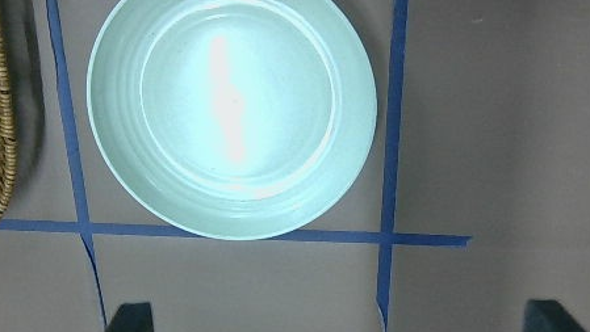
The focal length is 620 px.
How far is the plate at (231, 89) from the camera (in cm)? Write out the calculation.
Real size ≈ 19.5 cm
Edge pixels: (88, 98), (375, 98)
Apparent size = 375 - 88 = 287 px
Distance = focal length × real size / apparent size = 620 × 19.5 / 287 = 42.1 cm
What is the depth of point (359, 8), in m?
0.405
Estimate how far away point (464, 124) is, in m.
0.428
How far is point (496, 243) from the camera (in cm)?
46.0
